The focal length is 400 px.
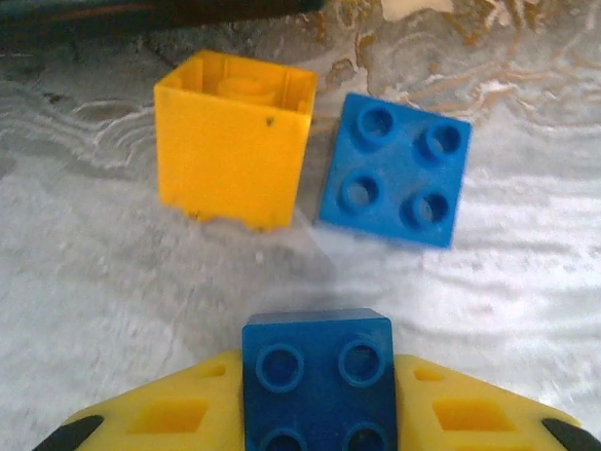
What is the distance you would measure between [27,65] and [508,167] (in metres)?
0.137

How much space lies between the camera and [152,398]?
70 millimetres

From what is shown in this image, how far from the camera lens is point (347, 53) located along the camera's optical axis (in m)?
0.115

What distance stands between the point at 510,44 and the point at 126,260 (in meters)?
0.126

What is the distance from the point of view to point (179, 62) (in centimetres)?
11.3

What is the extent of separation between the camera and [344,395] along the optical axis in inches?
3.15

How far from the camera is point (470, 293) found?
110 millimetres

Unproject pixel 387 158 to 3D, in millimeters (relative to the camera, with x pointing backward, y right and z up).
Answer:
(-92, 20, 15)

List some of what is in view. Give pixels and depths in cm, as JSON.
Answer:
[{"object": "yellow brick", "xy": [228, 149], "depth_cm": 8.5}, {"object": "table", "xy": [74, 288], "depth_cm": 10.6}, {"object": "blue brick", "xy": [318, 385], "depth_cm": 8.0}]

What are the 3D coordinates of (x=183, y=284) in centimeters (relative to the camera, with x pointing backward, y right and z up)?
(-10.7, -3.1, -1.5)

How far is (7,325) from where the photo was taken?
0.104 m

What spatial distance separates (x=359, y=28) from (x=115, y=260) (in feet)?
0.308

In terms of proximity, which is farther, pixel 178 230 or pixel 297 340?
pixel 178 230

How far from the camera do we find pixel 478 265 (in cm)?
11.1

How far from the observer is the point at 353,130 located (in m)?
0.092

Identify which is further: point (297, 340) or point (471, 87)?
point (471, 87)

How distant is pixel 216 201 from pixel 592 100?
4.52 inches

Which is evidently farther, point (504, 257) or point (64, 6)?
point (504, 257)
